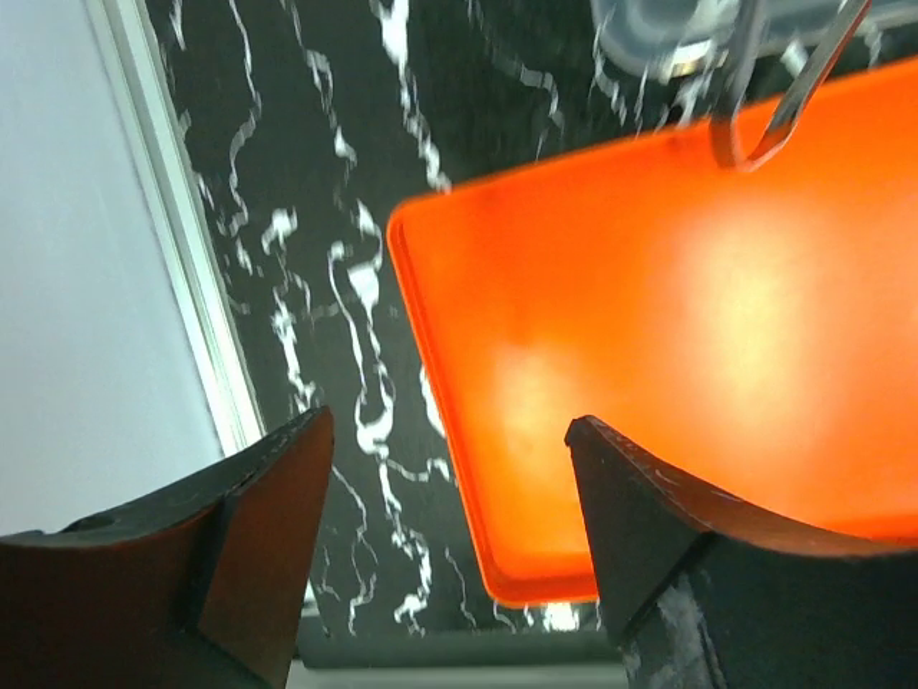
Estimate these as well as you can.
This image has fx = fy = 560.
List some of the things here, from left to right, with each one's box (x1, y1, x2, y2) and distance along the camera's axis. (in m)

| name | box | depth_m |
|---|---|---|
| orange tray | [389, 60, 918, 606] | 0.236 |
| metal tongs | [710, 0, 872, 171] | 0.210 |

